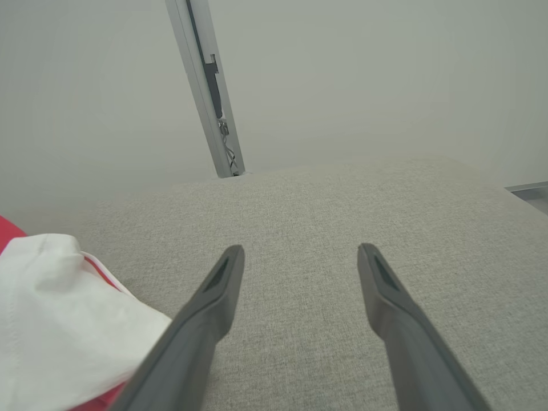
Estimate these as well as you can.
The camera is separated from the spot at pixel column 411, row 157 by 40.9 centimetres.
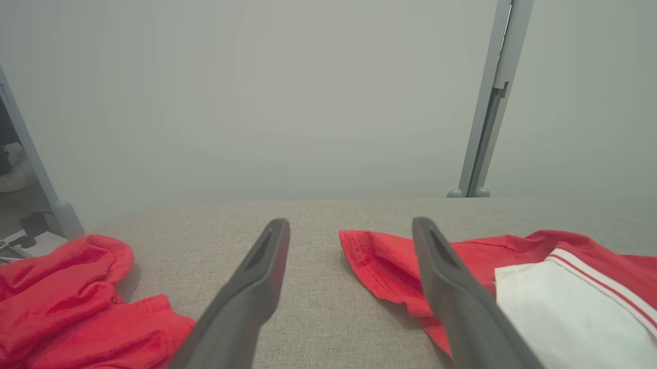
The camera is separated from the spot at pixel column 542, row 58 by 63.9 centimetres.
